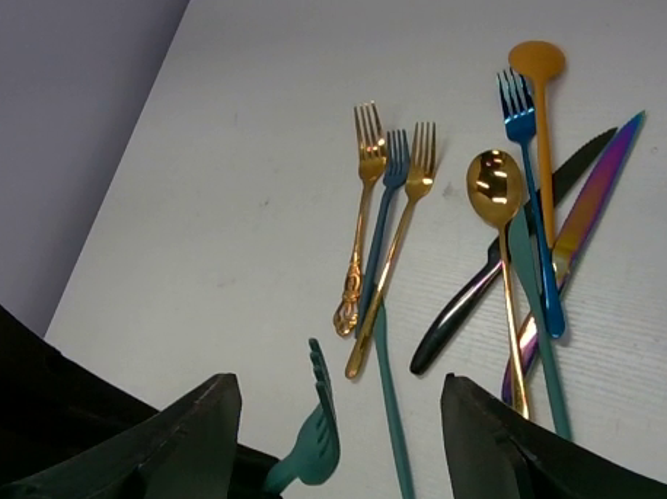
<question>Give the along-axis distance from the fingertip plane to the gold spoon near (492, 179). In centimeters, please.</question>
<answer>25.2 centimeters.</answer>
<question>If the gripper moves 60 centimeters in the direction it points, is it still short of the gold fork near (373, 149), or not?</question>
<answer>No.</answer>
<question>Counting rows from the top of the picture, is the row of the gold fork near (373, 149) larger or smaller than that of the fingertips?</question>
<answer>Smaller.</answer>
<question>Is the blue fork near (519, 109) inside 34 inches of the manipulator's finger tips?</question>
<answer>Yes.</answer>
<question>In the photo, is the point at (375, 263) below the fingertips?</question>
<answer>No.</answer>
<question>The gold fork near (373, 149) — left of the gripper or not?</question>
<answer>No.</answer>
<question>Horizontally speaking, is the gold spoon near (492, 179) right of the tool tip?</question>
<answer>Yes.</answer>
